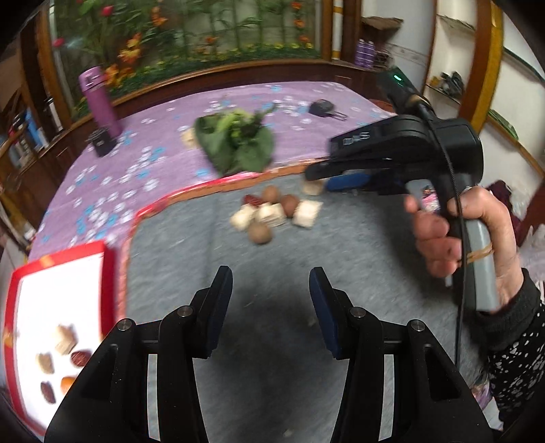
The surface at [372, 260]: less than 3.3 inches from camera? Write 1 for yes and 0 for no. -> 0
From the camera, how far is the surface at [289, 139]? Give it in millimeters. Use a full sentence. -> Seen from the camera, the surface at [289, 139] lies at a depth of 343 millimeters.
